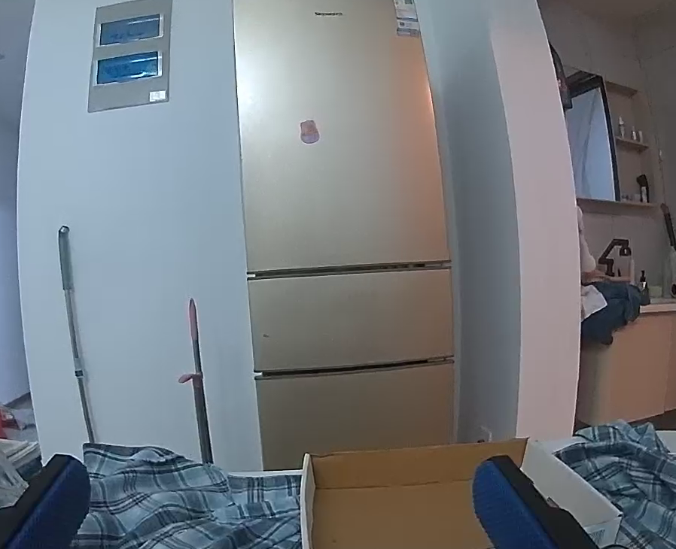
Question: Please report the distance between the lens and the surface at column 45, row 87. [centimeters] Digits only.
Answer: 149.7

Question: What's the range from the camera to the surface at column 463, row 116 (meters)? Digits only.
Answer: 1.602

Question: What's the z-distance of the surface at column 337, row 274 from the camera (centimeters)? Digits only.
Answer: 114.4

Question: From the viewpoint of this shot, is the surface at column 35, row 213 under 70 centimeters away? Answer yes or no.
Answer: no

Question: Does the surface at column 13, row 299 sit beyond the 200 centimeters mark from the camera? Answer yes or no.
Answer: yes

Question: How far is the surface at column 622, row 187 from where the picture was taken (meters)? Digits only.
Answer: 1.850

